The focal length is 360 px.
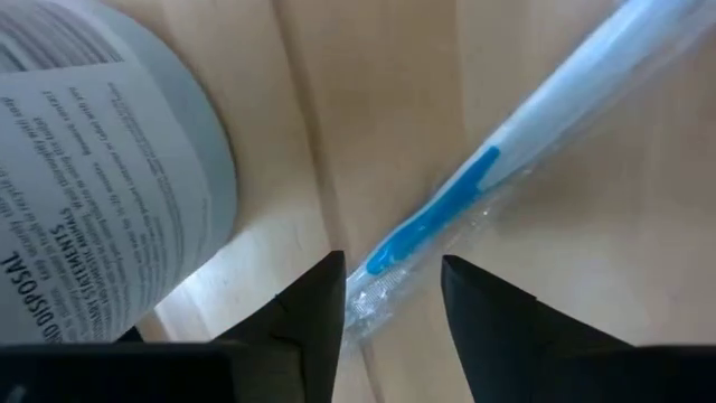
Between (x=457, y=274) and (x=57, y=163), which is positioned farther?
(x=457, y=274)

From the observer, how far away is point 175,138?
3.61 inches

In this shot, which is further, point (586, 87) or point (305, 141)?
point (305, 141)

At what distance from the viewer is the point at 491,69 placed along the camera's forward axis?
3.25 inches

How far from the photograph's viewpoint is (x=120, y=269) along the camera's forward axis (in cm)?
8.3

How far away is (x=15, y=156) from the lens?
61mm

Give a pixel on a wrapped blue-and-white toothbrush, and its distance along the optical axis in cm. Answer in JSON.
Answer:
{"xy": [470, 180], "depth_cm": 9.0}

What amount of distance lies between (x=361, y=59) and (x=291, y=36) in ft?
0.063

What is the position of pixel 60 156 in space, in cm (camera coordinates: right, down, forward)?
(-5.6, -0.9, 6.7)

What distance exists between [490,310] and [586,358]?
2.7 cm

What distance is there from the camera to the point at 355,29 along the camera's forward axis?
0.087 metres

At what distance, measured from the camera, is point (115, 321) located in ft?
0.289

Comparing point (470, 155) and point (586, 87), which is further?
point (470, 155)

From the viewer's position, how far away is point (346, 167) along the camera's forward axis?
0.105 metres

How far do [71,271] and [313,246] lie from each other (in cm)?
6.6

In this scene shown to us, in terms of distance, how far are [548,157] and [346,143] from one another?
5.2 centimetres

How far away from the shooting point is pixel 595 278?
3.90 inches

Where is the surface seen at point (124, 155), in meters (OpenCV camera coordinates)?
(-0.052, -0.011, 0.079)
